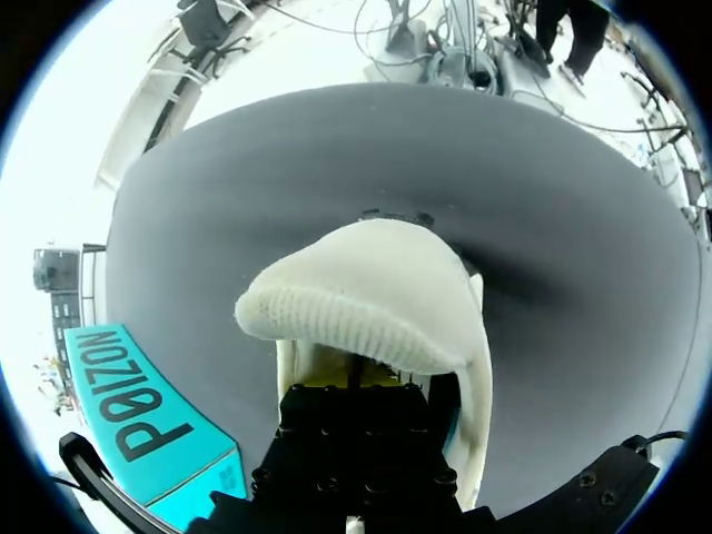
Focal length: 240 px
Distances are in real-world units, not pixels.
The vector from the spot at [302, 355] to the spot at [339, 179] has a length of 5 inches.
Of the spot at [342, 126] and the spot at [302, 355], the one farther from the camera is the spot at [342, 126].
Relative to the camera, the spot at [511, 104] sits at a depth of 5 inches.
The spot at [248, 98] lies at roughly 48 inches from the camera.
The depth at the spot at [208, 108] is 55 inches.
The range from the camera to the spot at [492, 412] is 5 inches.
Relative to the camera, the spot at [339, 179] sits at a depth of 6 inches.
